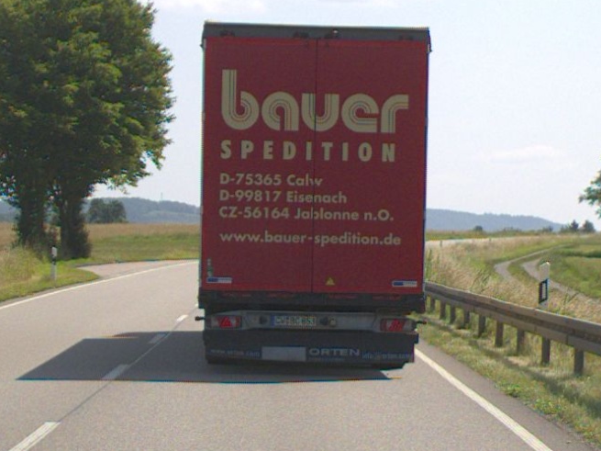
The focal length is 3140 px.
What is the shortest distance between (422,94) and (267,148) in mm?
1809

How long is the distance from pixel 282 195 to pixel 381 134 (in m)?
1.28

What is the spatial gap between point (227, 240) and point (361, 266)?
1576mm

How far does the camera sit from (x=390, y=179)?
34.6 metres

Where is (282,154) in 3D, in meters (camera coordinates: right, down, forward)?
(-0.20, -0.77, 34.55)

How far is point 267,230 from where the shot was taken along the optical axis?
113 ft

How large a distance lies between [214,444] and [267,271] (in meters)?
11.5

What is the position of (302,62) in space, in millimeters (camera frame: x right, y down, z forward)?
(18, -1779, 34554)

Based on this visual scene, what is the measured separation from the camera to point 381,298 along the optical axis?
34.6m

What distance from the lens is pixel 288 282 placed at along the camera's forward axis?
3460 cm

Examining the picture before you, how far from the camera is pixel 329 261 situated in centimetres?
3458

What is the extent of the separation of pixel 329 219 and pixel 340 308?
3.28 ft

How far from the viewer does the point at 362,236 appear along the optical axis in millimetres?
34600

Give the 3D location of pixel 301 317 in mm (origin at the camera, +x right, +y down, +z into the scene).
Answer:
(7, 1006, 34610)

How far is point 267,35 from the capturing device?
34556mm

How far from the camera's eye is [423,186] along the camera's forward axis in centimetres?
3459

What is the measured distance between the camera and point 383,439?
79.4ft
